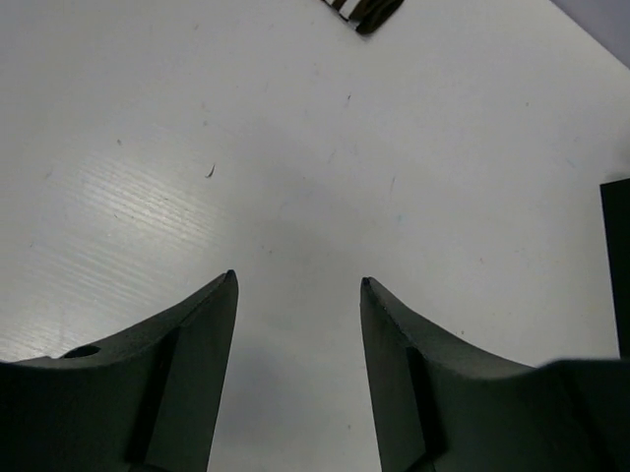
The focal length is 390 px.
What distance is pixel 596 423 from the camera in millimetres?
31

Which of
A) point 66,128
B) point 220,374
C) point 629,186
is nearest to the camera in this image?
point 220,374

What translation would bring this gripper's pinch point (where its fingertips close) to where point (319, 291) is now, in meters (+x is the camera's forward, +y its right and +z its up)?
(0.179, 0.011, -0.027)

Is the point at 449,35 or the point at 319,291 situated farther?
the point at 449,35

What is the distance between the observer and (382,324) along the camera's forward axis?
0.104 m

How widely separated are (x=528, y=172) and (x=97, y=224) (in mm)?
425

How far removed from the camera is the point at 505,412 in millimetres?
44

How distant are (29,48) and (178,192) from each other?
0.464ft

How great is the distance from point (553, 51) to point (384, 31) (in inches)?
9.17

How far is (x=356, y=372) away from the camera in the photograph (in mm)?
334

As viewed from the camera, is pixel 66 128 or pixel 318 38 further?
pixel 318 38

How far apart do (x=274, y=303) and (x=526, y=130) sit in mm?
341

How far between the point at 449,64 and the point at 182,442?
0.421 metres

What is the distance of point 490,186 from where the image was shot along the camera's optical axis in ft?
1.322

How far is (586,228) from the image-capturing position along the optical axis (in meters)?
0.448

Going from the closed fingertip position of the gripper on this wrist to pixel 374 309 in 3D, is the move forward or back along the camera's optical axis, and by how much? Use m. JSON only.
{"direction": "back", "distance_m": 0.031}

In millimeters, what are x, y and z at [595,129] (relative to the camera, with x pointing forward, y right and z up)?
(469, 346, 135)

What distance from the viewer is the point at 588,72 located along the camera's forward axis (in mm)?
473

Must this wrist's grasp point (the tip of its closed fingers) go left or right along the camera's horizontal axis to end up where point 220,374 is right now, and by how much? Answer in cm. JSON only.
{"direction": "left", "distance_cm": 2.4}

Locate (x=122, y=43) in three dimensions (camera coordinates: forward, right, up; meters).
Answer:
(0.291, -0.146, 0.149)

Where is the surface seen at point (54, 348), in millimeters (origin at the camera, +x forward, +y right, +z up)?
(260, -176, -75)

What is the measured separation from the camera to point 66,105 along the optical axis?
0.275m

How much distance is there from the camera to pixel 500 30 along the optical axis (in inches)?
16.85

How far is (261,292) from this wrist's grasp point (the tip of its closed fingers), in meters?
0.168

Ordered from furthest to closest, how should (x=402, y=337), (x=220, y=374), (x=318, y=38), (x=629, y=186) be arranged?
(x=629, y=186)
(x=318, y=38)
(x=220, y=374)
(x=402, y=337)

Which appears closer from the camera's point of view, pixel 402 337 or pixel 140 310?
pixel 402 337

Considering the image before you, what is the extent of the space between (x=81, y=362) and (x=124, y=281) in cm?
23.5
